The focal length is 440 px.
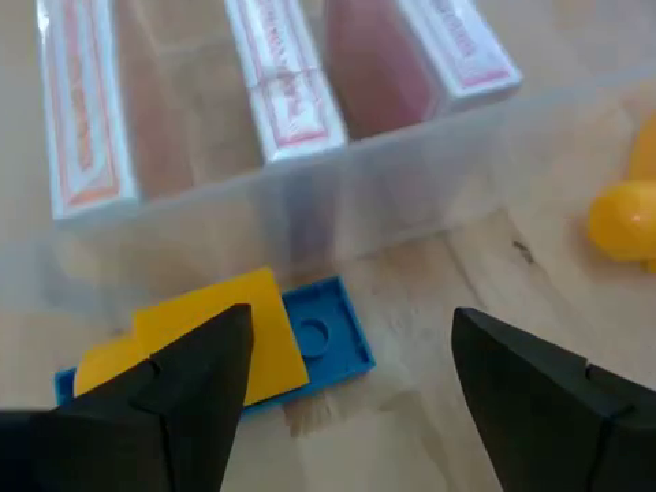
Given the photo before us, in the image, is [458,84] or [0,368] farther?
[0,368]

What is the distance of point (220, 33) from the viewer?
0.208m

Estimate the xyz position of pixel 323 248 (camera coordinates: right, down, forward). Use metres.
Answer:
(-0.002, 0.001, 0.158)

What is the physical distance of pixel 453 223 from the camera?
6.75 inches

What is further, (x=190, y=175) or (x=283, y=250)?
(x=190, y=175)

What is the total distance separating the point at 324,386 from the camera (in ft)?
0.487

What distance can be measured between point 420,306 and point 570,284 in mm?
55

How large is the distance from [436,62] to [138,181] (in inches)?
3.01

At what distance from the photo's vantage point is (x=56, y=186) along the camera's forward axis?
0.314 feet

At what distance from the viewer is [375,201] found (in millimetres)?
129

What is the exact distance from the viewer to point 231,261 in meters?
0.144

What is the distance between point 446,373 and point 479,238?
0.172 feet

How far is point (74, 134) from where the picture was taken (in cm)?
10.0

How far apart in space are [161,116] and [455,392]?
0.526ft

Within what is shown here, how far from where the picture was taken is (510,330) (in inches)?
3.61

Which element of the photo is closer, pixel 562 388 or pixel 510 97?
pixel 562 388

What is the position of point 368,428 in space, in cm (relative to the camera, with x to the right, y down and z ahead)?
(1.3, 5.9, 14.4)

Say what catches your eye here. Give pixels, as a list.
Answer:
- clear box (283, 178)
